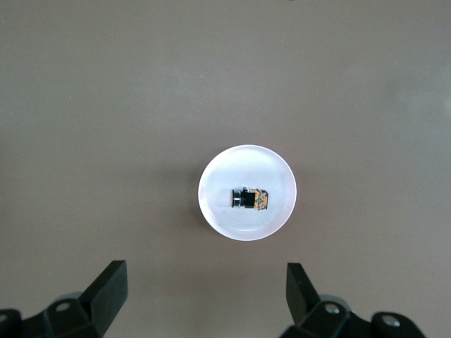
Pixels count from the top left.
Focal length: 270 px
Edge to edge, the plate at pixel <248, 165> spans 19 cm.
